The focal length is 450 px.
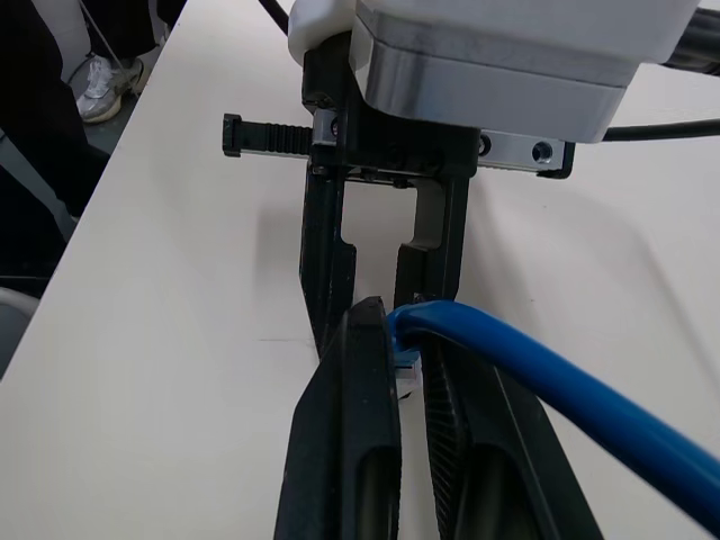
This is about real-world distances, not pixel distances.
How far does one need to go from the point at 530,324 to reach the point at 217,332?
133 mm

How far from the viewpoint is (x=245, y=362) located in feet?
0.557

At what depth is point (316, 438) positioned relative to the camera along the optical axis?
0.062 m

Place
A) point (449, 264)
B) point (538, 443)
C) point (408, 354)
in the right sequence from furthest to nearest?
point (449, 264), point (408, 354), point (538, 443)

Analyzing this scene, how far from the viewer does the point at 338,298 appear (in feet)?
0.436

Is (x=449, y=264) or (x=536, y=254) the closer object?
(x=449, y=264)

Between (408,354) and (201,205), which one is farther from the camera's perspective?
(201,205)

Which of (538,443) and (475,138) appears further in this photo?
(475,138)

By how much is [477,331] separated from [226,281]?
141mm

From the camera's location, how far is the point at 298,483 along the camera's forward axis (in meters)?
0.058

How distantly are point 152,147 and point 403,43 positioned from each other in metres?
0.190

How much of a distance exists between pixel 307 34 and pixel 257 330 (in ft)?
0.364

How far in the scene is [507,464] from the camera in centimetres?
5.9

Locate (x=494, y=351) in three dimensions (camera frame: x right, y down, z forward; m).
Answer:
(0.020, 0.011, 0.063)

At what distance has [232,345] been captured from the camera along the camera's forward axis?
17.2 cm

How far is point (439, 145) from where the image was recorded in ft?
0.378

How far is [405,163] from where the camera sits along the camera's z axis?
0.379 feet

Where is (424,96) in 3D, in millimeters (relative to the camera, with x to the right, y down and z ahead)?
(11, -29, 72)

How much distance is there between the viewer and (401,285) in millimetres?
143

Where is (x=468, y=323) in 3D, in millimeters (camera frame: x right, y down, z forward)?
(17, 8, 67)

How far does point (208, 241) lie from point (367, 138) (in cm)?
11.0

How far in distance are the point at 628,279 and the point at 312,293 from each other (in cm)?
17.0

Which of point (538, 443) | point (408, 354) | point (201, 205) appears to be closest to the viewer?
point (538, 443)
